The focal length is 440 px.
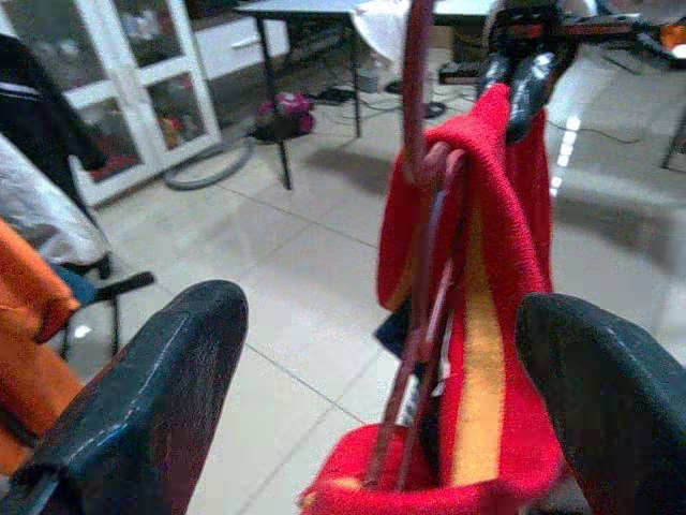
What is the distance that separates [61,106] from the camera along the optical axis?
966 millimetres

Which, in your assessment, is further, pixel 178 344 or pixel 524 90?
pixel 524 90

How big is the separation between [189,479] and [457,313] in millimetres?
159

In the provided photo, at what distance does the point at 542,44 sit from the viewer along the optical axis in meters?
0.275

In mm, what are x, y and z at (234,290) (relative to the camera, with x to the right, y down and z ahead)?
(-24, 7, 93)

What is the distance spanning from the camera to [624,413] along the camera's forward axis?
66mm

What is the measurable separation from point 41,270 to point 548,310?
0.696 metres

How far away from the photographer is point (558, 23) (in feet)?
0.894

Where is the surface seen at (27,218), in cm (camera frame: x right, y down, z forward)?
(-55.8, -6.8, 75.9)

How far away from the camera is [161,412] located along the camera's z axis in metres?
0.061

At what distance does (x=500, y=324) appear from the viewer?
19.4cm

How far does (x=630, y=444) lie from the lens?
65 millimetres

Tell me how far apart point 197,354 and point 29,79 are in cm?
114.3

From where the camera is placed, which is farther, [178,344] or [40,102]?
[40,102]

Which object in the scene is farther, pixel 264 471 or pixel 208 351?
pixel 264 471

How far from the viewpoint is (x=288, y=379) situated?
104.0cm

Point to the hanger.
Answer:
(423,247)
